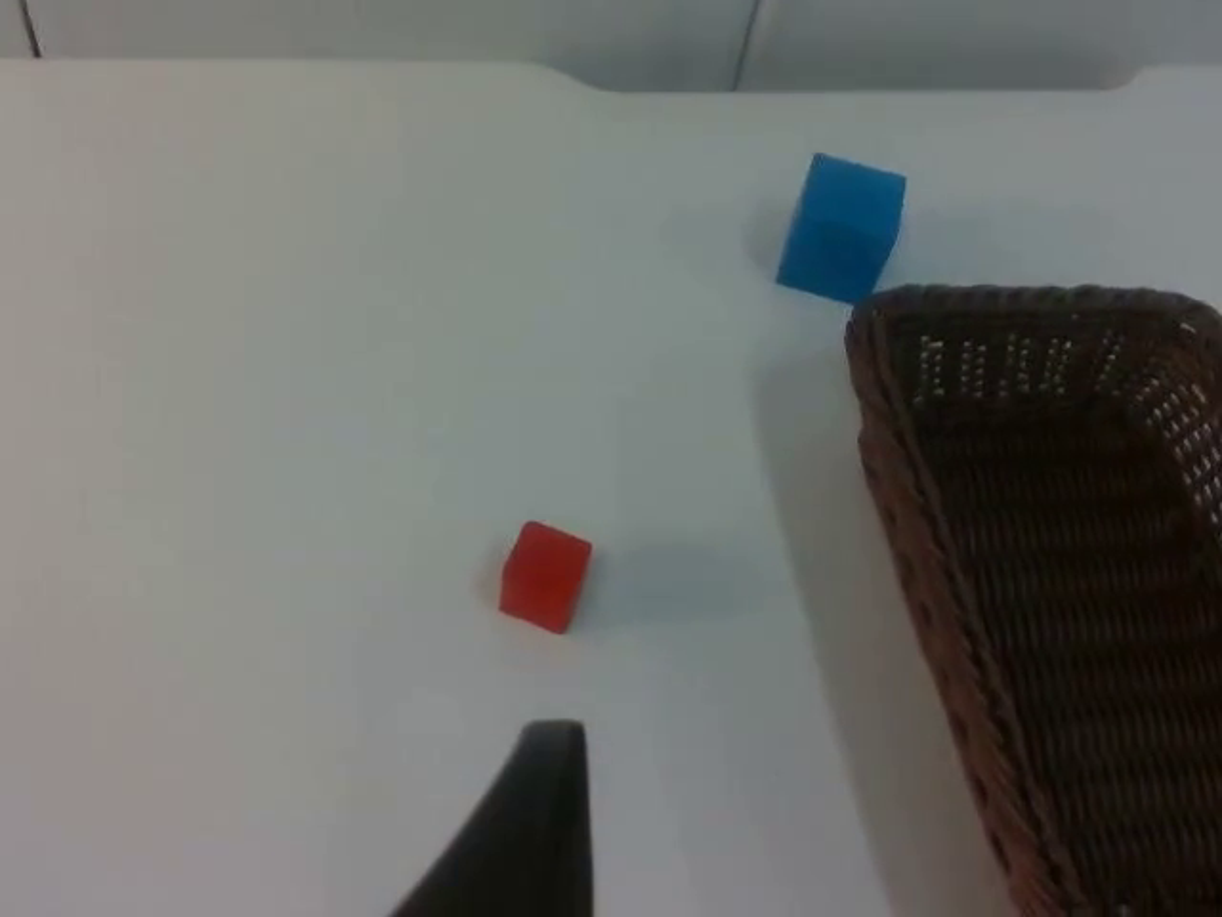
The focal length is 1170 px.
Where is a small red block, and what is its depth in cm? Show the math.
Position in the image: (547, 574)
Edge pixels: (527, 621), (561, 529)
Span in the image = √((561 - 527)² + (621 - 529)²) = 98 px
Actual span ≈ 3.9 cm
Distance from the camera = focal length · actual span / span in the image = 1170 · 3.9 / 98 = 46.6 cm
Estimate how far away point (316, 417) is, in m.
0.514
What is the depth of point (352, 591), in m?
0.466
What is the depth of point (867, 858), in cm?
43.2
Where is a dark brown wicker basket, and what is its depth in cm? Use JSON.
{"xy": [1070, 574], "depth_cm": 50.9}
